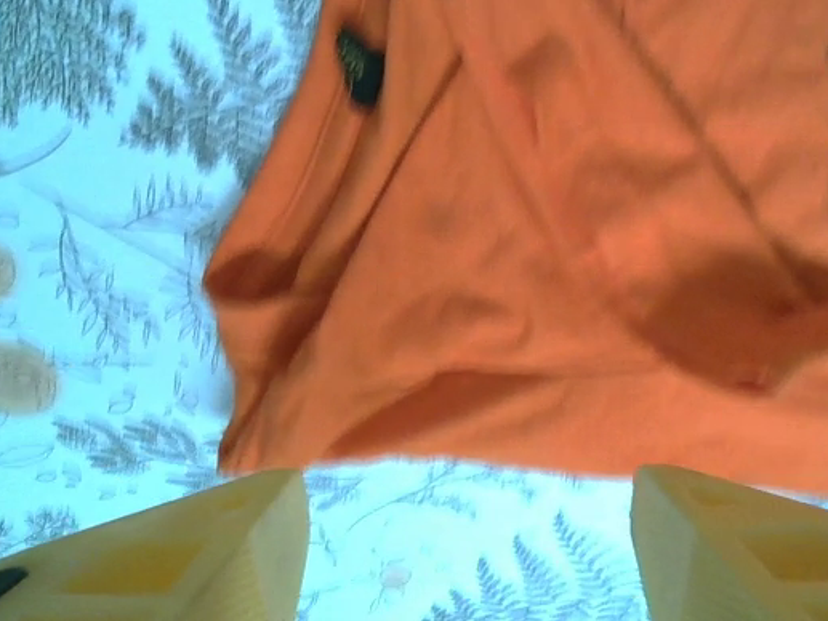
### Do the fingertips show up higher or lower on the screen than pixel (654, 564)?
higher

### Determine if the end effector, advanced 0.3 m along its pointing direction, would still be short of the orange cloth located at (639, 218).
no

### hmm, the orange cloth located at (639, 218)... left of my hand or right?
right

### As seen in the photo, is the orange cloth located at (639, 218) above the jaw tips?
yes

